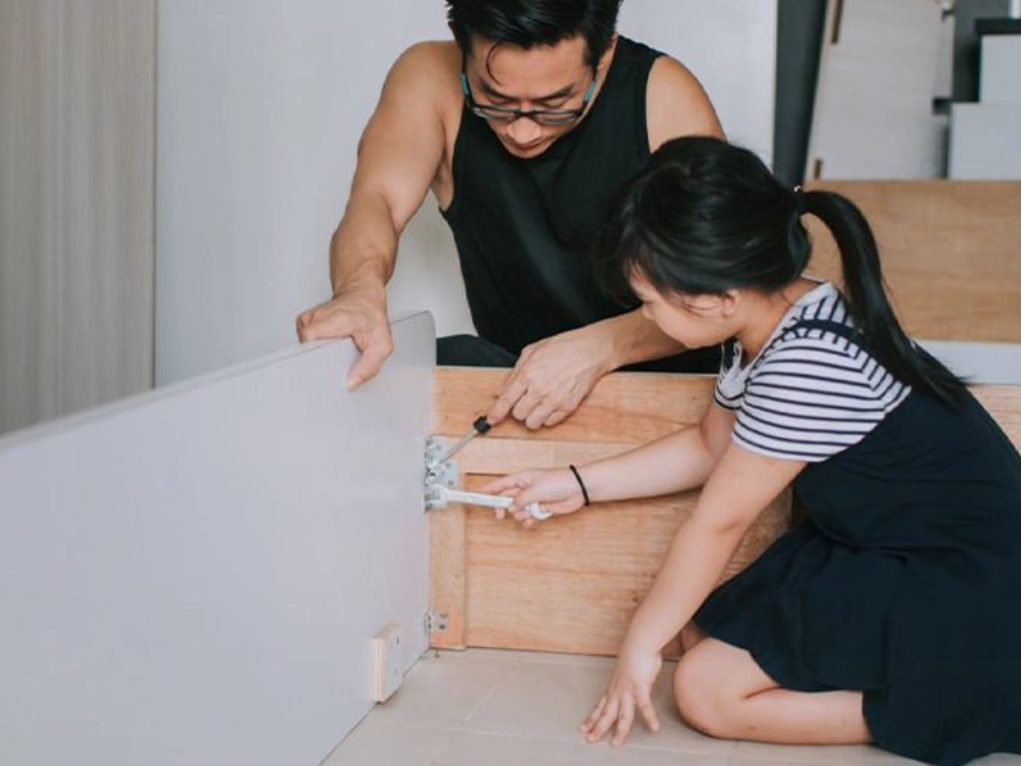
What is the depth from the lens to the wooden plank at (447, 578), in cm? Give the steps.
Edges: (449, 506), (450, 649)
Physical span across the line of sight ~ 17.8 cm
Span in pixels = sqrt((450 - 449)**2 + (649 - 506)**2) = 143 px
Focal length ~ 1430 px
Distance = focal length * physical span / span in pixels = 1430 * 17.8 / 143 = 178.0 cm
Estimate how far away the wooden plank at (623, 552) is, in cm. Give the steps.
Edges: (465, 558), (784, 532)
Physical span across the line of sight ~ 39.4 cm
Span in pixels = sqrt((784 - 465)**2 + (558 - 532)**2) = 320 px
Distance = focal length * physical span / span in pixels = 1430 * 39.4 / 320 = 176.1 cm
